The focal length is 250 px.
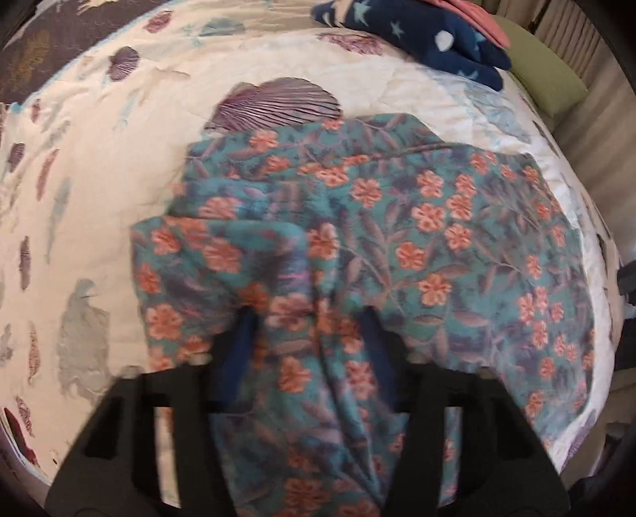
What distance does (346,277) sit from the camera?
117 mm

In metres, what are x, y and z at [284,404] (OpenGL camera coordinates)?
(-0.011, -0.070, -0.097)

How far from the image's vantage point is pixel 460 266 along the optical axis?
11.7cm

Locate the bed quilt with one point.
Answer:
[99,179]

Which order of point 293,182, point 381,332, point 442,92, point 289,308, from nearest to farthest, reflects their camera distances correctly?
point 381,332, point 289,308, point 293,182, point 442,92

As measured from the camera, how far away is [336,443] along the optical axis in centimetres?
8.9

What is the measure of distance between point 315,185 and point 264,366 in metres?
0.098

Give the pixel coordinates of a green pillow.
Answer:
(545, 83)

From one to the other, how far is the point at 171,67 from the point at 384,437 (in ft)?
1.382

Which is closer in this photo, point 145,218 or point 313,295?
point 313,295

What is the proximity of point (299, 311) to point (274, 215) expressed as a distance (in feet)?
0.173

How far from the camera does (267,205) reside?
13.2 cm

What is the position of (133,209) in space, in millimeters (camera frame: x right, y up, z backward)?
(-131, 33, -147)

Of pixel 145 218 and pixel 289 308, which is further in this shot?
pixel 145 218

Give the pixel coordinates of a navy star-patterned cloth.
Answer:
[437,40]

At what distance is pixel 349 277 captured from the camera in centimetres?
11.7

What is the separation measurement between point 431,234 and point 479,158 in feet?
0.284

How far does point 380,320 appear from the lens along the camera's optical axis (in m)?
0.109

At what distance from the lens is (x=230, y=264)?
4.70 inches

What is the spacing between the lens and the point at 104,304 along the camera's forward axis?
0.397 feet
